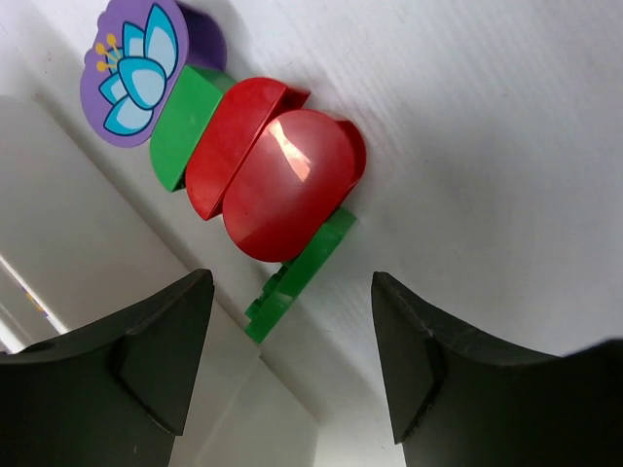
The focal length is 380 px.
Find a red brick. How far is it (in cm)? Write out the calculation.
Pixel: (287, 190)
Endpoints: (242, 251), (337, 119)
Span in pixels = sqrt((337 - 242)**2 + (251 - 119)**2) = 163 px
True span ~ 6.4 cm
Distance from the camera = focal length * true span / span in pixels = 380 * 6.4 / 163 = 14.9 cm
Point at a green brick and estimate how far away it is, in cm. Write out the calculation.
Pixel: (185, 126)
Endpoints: (158, 178), (211, 70)
Span in pixels = sqrt((211 - 158)**2 + (178 - 70)**2) = 120 px
True span ~ 4.9 cm
Distance from the camera = focal length * true span / span in pixels = 380 * 4.9 / 120 = 15.5 cm
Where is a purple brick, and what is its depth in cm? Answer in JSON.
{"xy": [136, 63], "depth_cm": 14.6}
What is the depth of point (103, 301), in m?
0.15
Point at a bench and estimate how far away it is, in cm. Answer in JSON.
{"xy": [487, 146], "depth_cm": 14.8}
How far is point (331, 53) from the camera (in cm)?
15.5
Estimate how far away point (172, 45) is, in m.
0.14
